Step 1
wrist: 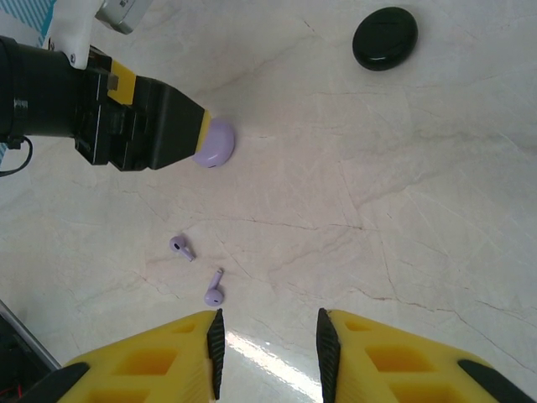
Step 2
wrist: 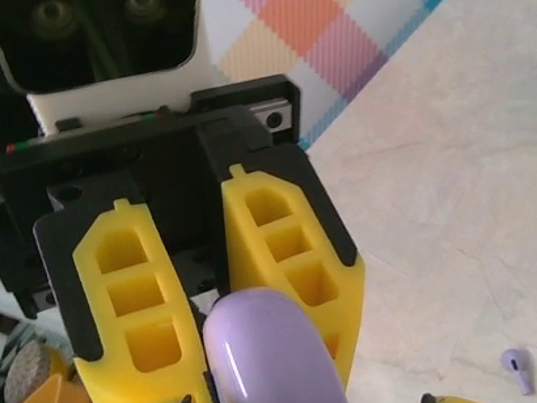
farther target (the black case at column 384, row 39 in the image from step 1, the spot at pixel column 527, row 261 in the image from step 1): The black case at column 384, row 39 in the image from step 1.
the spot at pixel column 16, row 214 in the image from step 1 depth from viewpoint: 52 cm.
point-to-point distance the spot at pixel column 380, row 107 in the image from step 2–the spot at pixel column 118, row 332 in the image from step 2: 60 cm.
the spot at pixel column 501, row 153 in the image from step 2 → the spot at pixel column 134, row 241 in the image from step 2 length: 42 cm.
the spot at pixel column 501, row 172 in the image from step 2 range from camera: 45 cm.
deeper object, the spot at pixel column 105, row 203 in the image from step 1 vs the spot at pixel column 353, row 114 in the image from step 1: The spot at pixel column 105, row 203 in the image from step 1.
